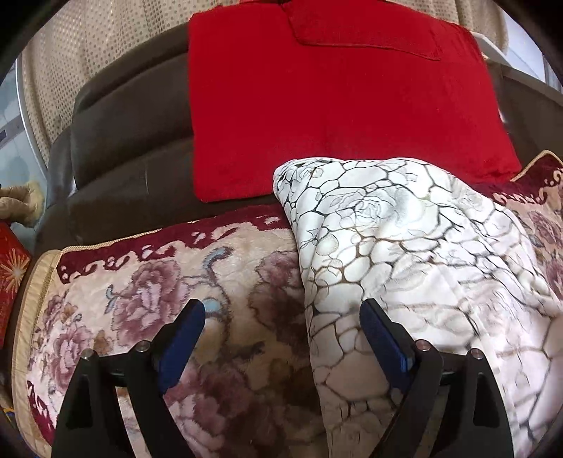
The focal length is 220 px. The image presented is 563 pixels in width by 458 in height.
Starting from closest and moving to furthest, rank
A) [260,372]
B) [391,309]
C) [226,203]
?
[391,309], [260,372], [226,203]

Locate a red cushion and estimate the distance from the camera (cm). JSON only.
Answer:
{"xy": [334, 99], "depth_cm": 33.9}

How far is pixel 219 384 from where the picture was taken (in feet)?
0.473

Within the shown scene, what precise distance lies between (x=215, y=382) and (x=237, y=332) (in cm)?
5.0

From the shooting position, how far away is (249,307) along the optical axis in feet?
0.640

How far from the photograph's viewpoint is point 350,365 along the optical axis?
104 mm

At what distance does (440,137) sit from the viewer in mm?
334

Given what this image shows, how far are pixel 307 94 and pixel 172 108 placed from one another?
0.345 m

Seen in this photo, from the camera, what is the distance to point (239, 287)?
215 mm

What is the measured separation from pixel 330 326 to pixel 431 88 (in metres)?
0.532

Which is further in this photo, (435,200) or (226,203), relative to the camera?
(226,203)

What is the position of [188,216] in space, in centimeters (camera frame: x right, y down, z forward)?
(-18.0, -4.9, 38.8)

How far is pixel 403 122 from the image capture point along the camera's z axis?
341 mm

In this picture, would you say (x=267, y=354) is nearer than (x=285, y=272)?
Yes

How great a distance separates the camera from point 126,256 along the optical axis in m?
0.307

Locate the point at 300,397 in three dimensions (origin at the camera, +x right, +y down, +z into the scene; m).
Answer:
(0.015, 0.119, 0.132)

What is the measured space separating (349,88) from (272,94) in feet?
0.504

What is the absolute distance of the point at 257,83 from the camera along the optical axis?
0.332 metres

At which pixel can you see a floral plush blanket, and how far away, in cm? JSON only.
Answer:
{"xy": [141, 299], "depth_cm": 23.1}
